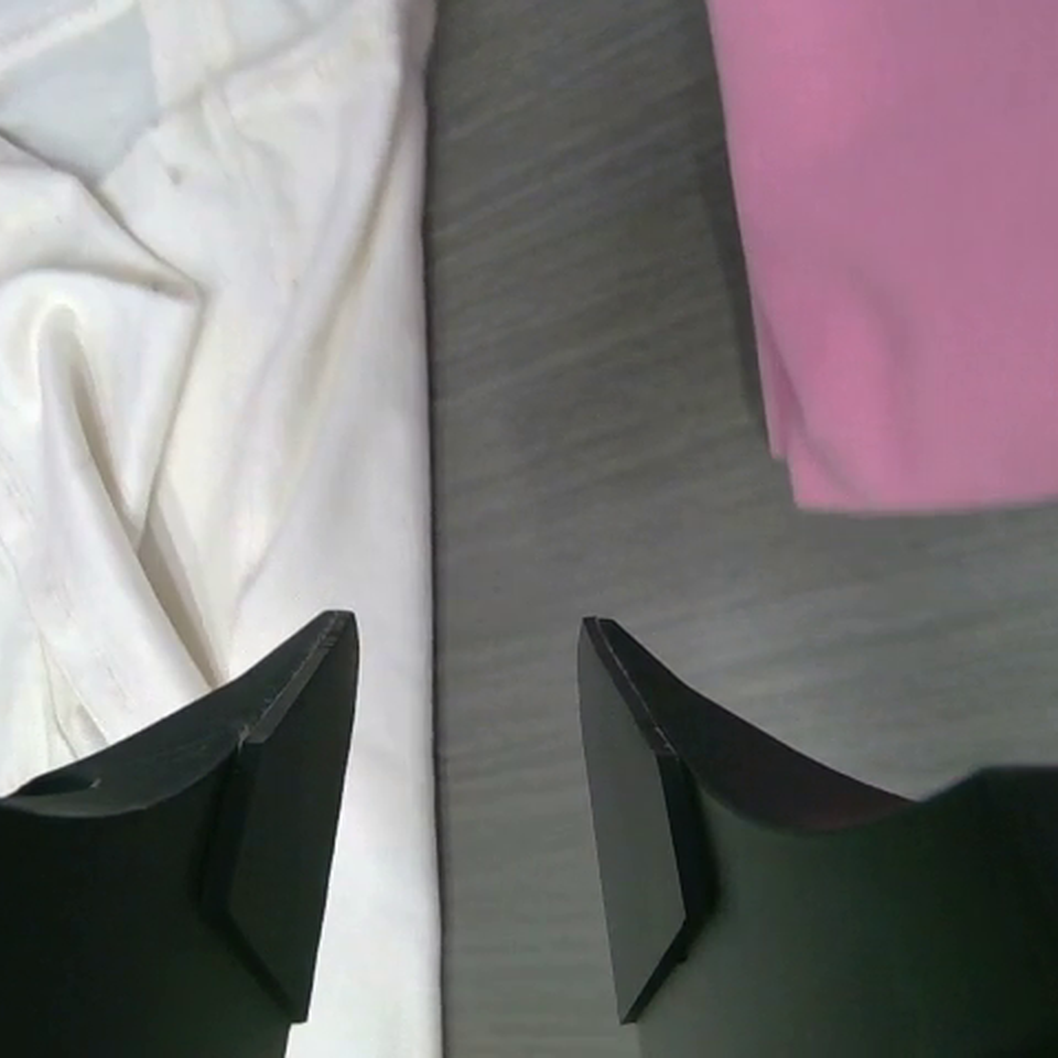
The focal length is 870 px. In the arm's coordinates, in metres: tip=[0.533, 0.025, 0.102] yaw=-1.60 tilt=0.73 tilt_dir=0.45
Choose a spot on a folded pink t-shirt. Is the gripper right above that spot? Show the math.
Folded pink t-shirt: at (962, 219)
Spot straight below the gripper: (591, 528)
Offset right in the image ≈ 0.072 m
Offset up in the image ≈ 0.070 m
Image right, in the arm's axes = (cos(yaw), sin(yaw)) = (cos(-1.60), sin(-1.60)) = (-0.029, -1.000)
Image up, in the arm's axes = (-sin(yaw), cos(yaw)) = (1.000, -0.029)
Move = offset right × image right + offset up × image up = 0.072 × (-0.029, -1.000) + 0.070 × (1.000, -0.029) = (0.068, -0.074) m
Goal = tip + move = (0.533, 0.025) + (0.068, -0.074) = (0.601, -0.049) m
Length of the move = √(0.068² + (-0.074)²) = 0.100 m
Lined up (within 0.02 m)? 0.100 ≥ 0.02, so no
